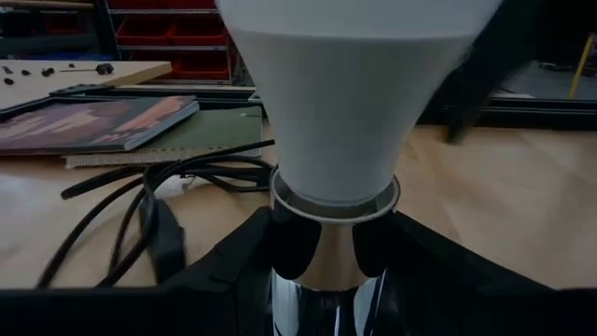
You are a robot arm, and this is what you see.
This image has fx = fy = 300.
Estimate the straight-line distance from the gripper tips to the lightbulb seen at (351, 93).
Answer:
approx 2.5 inches
